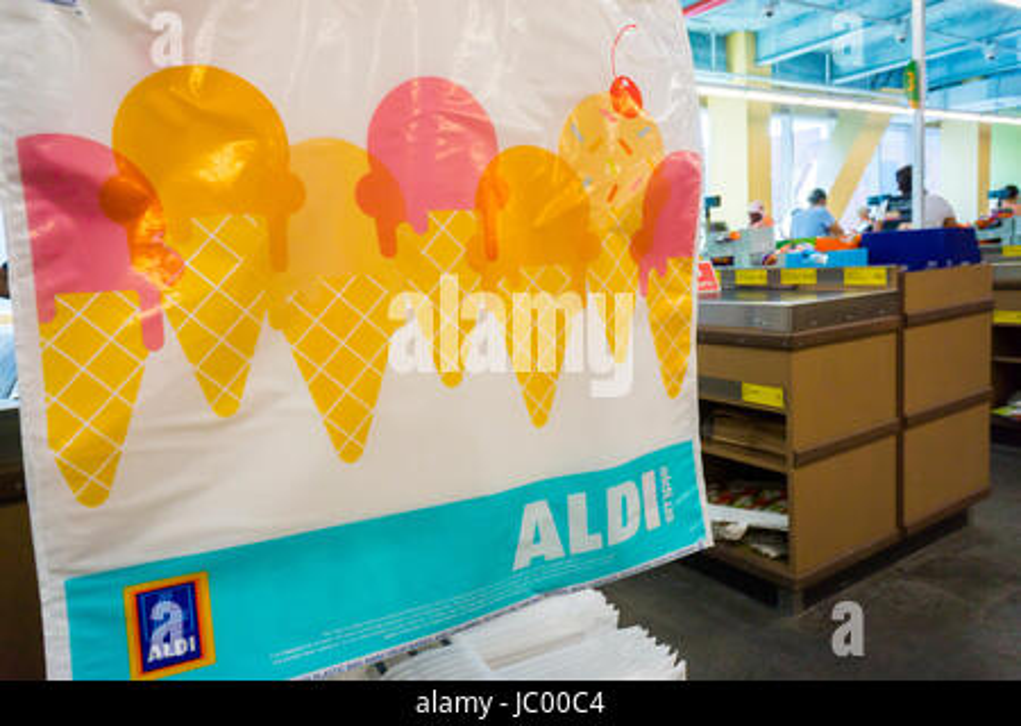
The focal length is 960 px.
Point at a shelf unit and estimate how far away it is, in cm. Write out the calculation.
Position in the image: (863, 411)
Opposite edges: (722, 559), (992, 275)
Span in pixels = √((992 − 722)² + (559 − 275)²) = 392 px
Actual span ≈ 120.0 cm
Depth = focal length × actual span ÷ span in pixels = 960 × 120.0 ÷ 392 = 293.9 cm
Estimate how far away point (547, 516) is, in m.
1.313
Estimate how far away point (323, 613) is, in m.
1.132
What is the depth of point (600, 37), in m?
1.333
